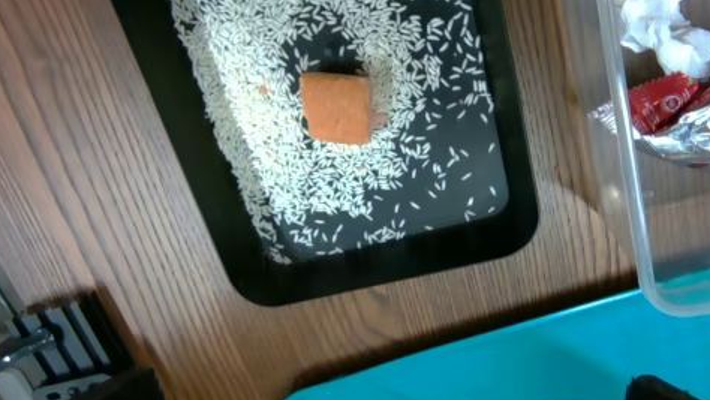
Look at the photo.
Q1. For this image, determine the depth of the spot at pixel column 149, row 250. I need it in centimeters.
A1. Maybe 34.7cm.

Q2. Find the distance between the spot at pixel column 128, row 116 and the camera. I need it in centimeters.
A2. 31.8cm from the camera.

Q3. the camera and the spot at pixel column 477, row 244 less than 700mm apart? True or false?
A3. true

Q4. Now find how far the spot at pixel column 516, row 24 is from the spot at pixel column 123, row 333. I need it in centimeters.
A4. Just about 34.4cm.

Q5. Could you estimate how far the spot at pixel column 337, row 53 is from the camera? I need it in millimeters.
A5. It's roughly 285mm from the lens.

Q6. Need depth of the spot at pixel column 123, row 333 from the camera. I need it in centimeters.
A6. It's 37.2cm away.

